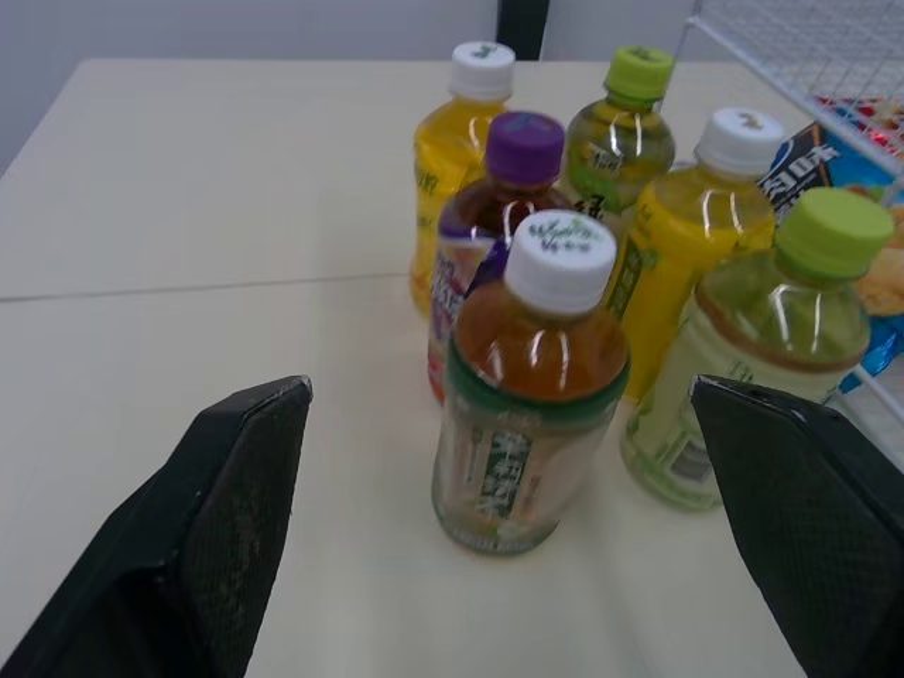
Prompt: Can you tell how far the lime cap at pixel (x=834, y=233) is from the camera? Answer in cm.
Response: about 17.6 cm

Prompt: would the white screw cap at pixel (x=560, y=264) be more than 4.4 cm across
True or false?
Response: false

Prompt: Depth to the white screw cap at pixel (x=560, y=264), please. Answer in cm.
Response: about 15.5 cm

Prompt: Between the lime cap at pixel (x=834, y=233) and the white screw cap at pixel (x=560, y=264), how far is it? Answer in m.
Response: about 0.095 m

